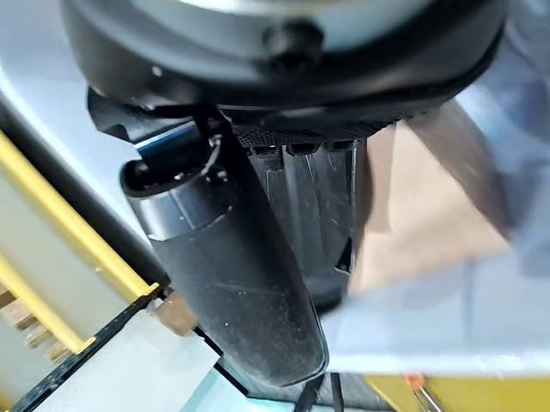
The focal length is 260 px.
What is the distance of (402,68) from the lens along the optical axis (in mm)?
49

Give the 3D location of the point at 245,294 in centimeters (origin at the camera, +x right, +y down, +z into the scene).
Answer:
(-0.9, 2.3, 7.4)

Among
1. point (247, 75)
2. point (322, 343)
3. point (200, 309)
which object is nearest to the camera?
point (247, 75)

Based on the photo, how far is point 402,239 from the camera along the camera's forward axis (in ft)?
0.78

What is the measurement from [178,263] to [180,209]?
1.7 centimetres

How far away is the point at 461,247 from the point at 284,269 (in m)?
0.20

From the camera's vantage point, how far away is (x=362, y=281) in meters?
0.29

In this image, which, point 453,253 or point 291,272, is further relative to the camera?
point 453,253

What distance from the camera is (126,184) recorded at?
63mm

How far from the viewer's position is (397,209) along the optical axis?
22.3cm

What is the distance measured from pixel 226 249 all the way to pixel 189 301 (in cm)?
2.4

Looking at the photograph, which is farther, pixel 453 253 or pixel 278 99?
pixel 453 253

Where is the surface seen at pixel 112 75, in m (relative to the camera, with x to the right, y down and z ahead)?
(-0.033, -0.027, 0.052)

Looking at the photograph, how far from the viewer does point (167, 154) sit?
6.1cm

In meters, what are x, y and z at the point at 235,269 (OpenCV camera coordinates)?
(-0.011, 0.015, 0.069)

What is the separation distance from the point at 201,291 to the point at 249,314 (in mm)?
17

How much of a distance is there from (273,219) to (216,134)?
2.9 centimetres

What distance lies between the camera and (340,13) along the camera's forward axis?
44mm

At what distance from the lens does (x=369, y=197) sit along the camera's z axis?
0.23 metres

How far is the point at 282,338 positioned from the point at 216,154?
6.4 centimetres

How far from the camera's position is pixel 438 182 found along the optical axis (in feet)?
0.66

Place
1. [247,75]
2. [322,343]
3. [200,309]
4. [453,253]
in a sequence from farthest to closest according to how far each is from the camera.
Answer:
[453,253] > [322,343] > [200,309] > [247,75]

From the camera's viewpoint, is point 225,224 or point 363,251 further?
point 363,251
